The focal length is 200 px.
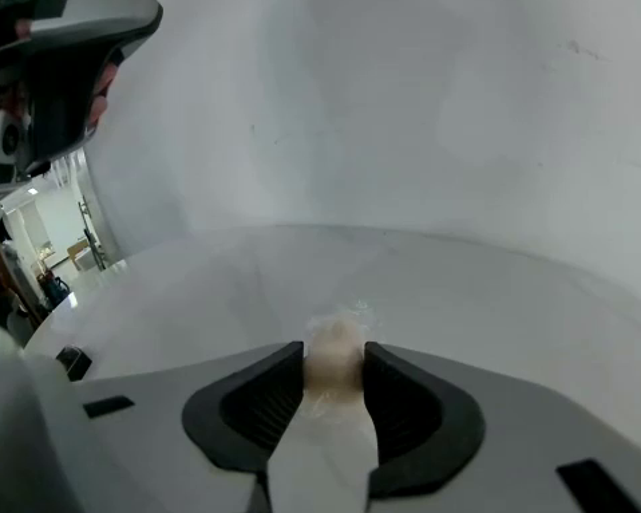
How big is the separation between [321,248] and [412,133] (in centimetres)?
23.5

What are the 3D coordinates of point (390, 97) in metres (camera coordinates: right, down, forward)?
(0.099, -0.235, 0.240)

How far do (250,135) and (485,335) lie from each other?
20.15 inches

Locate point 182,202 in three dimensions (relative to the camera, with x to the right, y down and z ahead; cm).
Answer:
(-49.5, -18.7, 64.3)

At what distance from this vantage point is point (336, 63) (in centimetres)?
24.3

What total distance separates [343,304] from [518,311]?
8.36 inches

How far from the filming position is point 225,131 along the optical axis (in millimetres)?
406

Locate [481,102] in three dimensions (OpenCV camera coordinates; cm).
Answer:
(21.7, -21.2, 18.6)

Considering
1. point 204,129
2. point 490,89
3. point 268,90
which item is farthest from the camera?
point 204,129

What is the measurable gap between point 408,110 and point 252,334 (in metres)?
0.36

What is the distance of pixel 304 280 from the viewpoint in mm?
280

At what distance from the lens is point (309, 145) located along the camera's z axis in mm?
339

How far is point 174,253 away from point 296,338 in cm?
39.2

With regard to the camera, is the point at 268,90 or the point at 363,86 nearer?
the point at 363,86

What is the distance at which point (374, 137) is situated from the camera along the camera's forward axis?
0.28 meters

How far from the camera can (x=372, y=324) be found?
20.3 centimetres

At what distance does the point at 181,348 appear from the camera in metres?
0.20

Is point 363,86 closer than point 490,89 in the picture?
No

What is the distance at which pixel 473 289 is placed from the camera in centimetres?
21.3

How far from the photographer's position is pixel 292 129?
33.7 centimetres

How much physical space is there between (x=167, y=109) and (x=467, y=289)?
0.84 meters

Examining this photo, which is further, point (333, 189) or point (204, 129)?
point (204, 129)

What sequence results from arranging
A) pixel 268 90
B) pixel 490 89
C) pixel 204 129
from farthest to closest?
pixel 204 129, pixel 268 90, pixel 490 89
